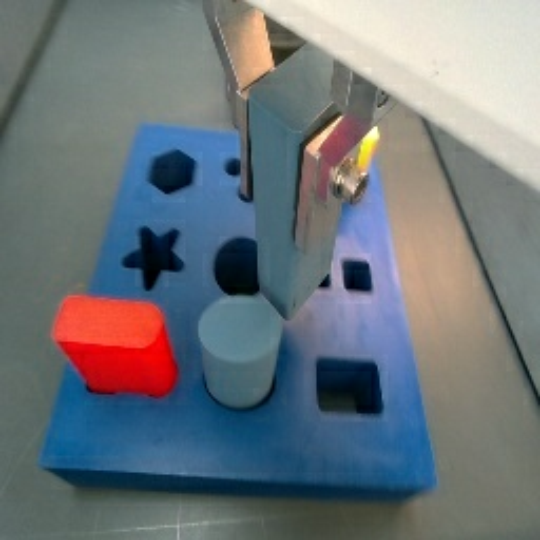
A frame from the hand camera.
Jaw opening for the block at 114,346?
Looks like 5.4 cm.
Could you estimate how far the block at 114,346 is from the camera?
16.2 cm from the camera.
